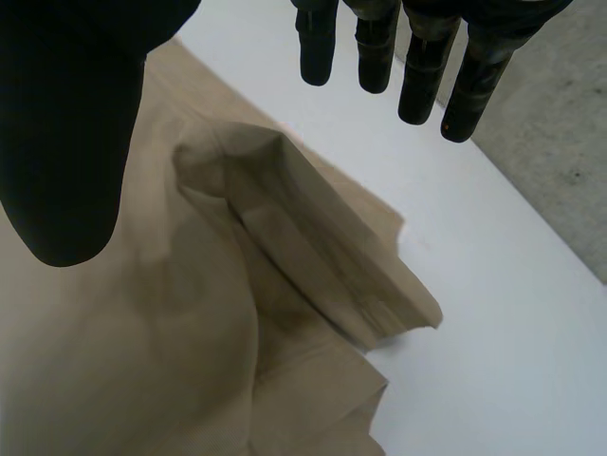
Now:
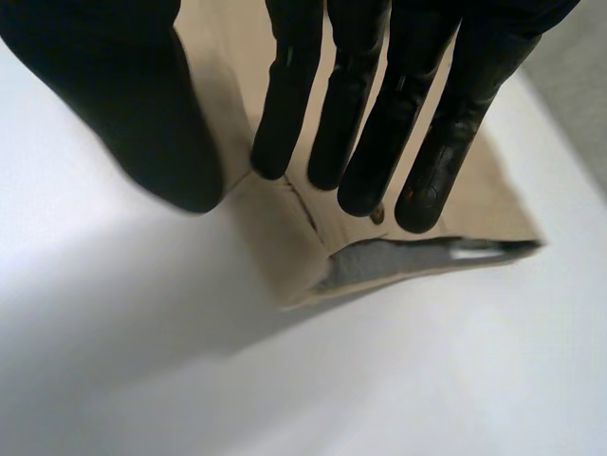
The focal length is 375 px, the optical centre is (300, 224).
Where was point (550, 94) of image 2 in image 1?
[497, 146]
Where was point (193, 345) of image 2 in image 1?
out of view
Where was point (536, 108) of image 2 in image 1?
[485, 162]
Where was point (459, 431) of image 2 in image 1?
out of view
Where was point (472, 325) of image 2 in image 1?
out of view
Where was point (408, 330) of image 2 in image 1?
out of view
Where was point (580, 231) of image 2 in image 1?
[556, 295]
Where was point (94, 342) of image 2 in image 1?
out of view
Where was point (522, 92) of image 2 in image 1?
[468, 147]
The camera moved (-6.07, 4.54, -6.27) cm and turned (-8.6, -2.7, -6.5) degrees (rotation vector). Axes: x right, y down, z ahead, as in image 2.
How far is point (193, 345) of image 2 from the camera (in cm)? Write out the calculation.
In image 1: out of view, so can't triangulate
Depth ≈ 19.1 cm
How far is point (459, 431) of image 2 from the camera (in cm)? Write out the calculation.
In image 1: out of view, so can't triangulate
Depth ≈ 25.7 cm
